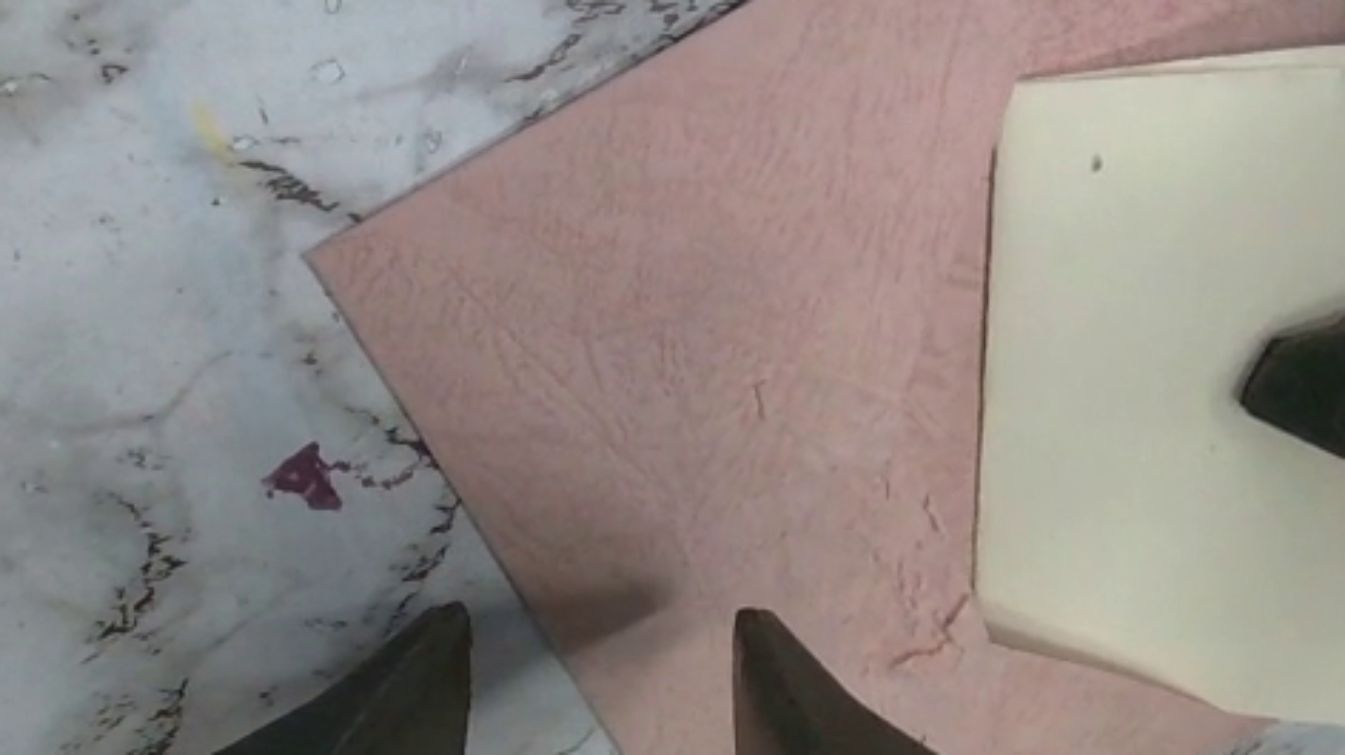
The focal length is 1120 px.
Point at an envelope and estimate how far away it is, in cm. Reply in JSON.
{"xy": [696, 366], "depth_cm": 15.1}
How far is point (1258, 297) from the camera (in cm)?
17.0
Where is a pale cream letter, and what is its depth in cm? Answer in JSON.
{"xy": [1209, 337], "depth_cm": 17.4}
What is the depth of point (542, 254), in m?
0.137
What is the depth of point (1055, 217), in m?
0.164
